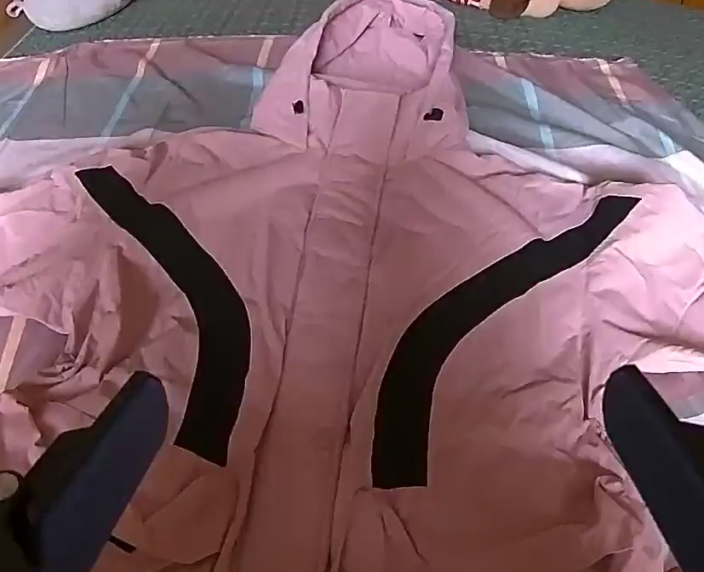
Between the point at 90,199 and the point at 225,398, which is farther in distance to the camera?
the point at 90,199

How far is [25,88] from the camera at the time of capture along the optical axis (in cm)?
70.8

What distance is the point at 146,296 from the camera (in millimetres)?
459

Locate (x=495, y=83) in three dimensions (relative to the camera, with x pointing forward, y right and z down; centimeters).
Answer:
(71.1, 21.0, -29.6)

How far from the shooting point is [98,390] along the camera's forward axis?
0.381 m

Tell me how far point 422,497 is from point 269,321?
198mm

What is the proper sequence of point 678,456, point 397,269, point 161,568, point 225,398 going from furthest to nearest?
point 397,269 > point 225,398 > point 161,568 > point 678,456

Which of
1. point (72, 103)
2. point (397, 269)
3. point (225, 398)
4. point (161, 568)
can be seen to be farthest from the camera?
point (72, 103)

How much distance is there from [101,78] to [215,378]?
57.9 centimetres

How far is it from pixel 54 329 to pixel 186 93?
1.355 ft

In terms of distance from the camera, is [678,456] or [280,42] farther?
[280,42]

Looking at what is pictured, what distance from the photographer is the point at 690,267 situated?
1.618 feet

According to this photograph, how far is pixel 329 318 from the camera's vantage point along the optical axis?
46.1 cm

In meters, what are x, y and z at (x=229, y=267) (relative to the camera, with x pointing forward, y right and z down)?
(0.489, -0.116, -0.016)

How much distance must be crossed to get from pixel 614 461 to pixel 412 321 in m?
0.211

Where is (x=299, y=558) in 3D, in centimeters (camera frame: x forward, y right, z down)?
(32.8, -3.9, 19.0)

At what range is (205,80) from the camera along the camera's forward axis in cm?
71.5

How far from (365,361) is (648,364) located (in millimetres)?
248

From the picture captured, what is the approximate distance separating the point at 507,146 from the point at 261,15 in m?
0.542

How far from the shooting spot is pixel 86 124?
0.653m

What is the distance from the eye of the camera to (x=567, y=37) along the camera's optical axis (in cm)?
85.6

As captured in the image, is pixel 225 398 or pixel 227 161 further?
pixel 227 161

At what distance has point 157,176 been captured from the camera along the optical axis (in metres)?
0.550
